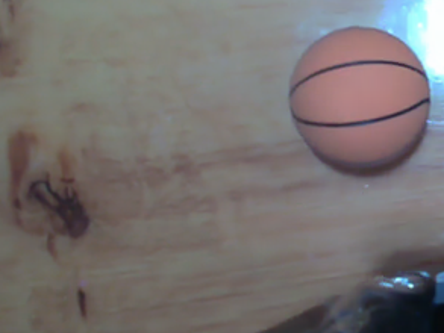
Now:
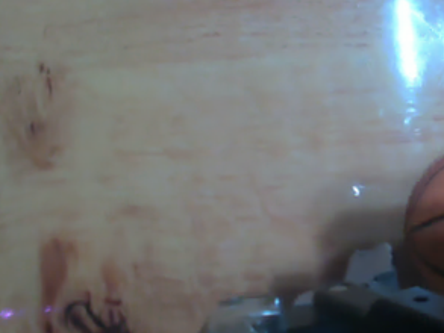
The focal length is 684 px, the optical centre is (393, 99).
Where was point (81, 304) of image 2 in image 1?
[42, 183]
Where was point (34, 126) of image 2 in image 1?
[0, 44]
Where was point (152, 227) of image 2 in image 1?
[96, 120]
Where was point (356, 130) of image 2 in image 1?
[257, 37]
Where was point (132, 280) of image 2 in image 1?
[82, 163]
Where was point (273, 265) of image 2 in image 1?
[194, 147]
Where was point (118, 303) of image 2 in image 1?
[71, 181]
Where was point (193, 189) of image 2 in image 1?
[128, 89]
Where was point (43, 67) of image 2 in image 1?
out of view
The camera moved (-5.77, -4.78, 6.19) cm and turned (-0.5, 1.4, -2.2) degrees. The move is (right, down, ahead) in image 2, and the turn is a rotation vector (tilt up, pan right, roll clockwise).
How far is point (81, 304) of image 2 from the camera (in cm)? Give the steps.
Match in image 1: (42, 183)
Lens distortion: small
Corrected for the turn = (42, 183) rotated by (0.5, -1.4, 2.2) degrees = (18, 164)
Parallax in y = 164 − 304 = -140 px
Pixels from centre = 164 − 99 = 65 px
Depth = (focal length × move down − pixels from centre × move ahead) / parallax = (684 × (-4.78) − 65 × 6.19) / (-140) = (-3269.52 − 402.35) / (-140) = -3671.87 / (-140) = 26.2 cm
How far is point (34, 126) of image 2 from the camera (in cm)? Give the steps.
Match in image 1: (0, 44)
Lens distortion: small
Corrected for the turn = (0, 44) rotated by (0.5, -1.4, 2.2) degrees = (-20, 22)
Parallax in y = 22 − 126 = -104 px
Pixels from centre = 22 − 99 = -77 px
Depth = (focal length × move down − pixels from centre × move ahead) / parallax = (684 × (-4.78) − (-77) × 6.19) / (-104) = (-3269.52 − (-476.63)) / (-104) = -2792.89 / (-104) = 26.9 cm
